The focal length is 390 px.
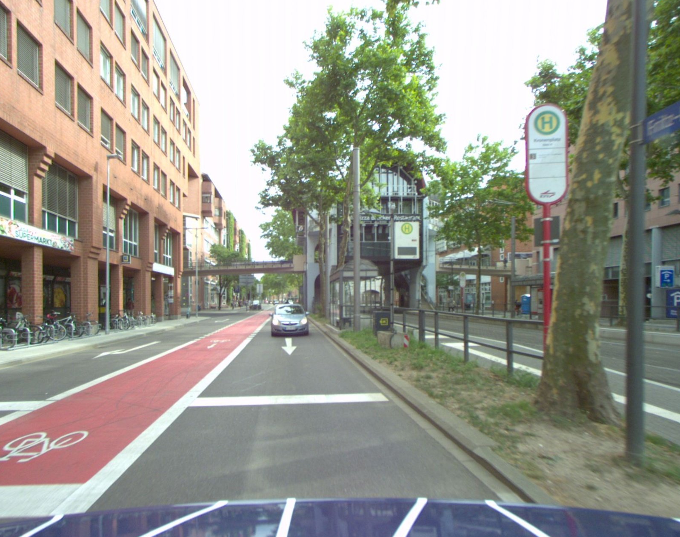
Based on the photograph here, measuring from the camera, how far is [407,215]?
39.7 m

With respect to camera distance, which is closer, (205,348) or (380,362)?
(380,362)

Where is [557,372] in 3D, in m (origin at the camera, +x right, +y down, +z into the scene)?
(2.38, 1.18, 4.59)

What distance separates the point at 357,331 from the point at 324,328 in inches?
218

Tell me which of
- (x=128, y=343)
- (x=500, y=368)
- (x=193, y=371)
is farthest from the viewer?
(x=128, y=343)

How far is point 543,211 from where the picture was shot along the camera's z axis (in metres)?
5.69

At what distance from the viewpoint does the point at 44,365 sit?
970cm

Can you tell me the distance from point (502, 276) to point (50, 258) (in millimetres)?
52772

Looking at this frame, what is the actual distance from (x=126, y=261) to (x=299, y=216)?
26.2 meters

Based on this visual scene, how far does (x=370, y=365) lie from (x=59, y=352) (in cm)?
1031

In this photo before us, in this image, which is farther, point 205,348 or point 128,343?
point 128,343

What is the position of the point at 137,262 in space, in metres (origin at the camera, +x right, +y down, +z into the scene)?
(-12.99, -0.39, 23.34)

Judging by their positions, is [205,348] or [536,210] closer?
[536,210]

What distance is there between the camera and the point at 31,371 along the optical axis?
348 inches

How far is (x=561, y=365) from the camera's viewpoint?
4557mm

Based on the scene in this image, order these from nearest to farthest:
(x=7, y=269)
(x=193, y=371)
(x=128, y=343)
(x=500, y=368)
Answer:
(x=500, y=368), (x=193, y=371), (x=128, y=343), (x=7, y=269)

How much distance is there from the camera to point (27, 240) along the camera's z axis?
42.3 ft

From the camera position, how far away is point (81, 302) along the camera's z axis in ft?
54.2

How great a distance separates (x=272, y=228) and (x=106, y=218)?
140 ft

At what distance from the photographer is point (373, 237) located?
40.3m

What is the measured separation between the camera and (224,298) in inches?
2863

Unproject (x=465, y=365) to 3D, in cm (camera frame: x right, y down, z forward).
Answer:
(244, 196, 799)

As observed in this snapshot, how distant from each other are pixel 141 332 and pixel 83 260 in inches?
195
